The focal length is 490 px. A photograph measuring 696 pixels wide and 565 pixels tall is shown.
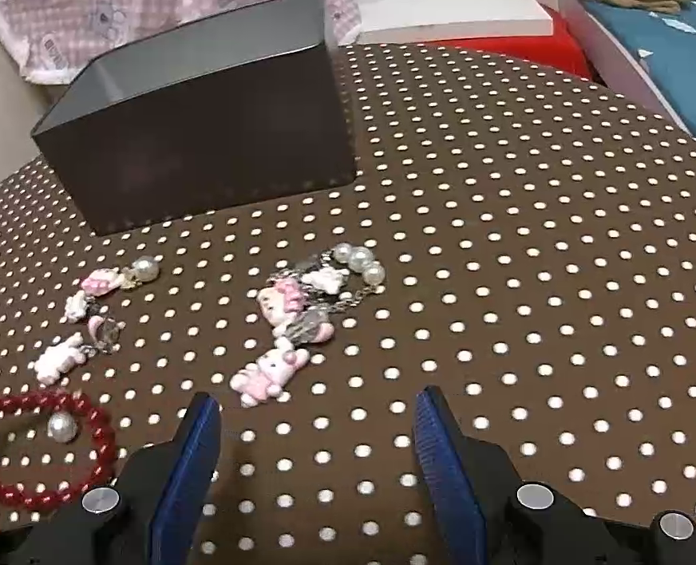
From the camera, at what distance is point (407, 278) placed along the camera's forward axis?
0.182 m

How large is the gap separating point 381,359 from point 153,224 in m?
0.143

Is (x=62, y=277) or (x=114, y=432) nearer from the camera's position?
(x=114, y=432)

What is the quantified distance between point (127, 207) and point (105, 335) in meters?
0.073

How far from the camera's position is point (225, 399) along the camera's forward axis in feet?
0.529

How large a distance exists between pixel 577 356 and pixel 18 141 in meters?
1.043

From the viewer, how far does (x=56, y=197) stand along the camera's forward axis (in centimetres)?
28.3

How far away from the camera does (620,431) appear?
127mm

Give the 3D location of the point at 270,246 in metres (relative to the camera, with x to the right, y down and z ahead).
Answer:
(-0.032, -0.015, 0.206)

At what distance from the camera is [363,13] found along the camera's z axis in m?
1.259

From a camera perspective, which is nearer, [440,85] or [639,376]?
[639,376]

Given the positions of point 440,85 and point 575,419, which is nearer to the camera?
point 575,419

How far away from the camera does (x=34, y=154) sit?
2.827ft

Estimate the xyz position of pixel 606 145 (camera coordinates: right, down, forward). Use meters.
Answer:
(0.127, -0.066, 0.212)

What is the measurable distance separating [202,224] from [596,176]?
0.605ft

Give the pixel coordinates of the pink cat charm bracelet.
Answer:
[293, 316]

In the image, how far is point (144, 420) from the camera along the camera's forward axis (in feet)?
0.527

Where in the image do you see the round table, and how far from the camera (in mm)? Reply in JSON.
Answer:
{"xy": [561, 274], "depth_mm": 169}

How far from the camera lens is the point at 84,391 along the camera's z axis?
17.3 cm
